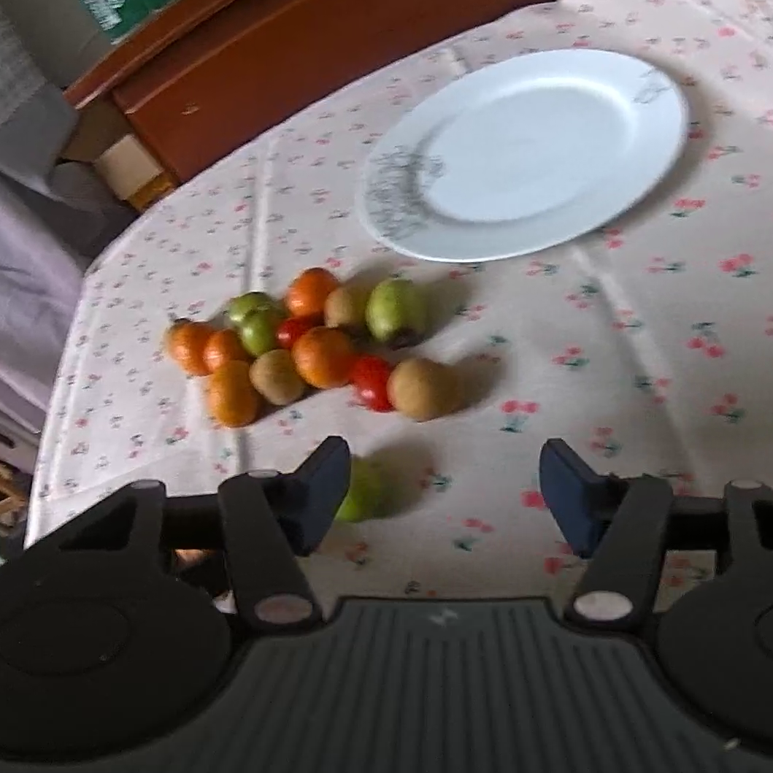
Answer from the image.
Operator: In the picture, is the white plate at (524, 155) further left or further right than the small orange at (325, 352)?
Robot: right
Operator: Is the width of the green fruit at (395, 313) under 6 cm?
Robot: yep
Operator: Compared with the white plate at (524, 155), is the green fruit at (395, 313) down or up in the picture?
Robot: down
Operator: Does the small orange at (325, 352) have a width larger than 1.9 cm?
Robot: yep
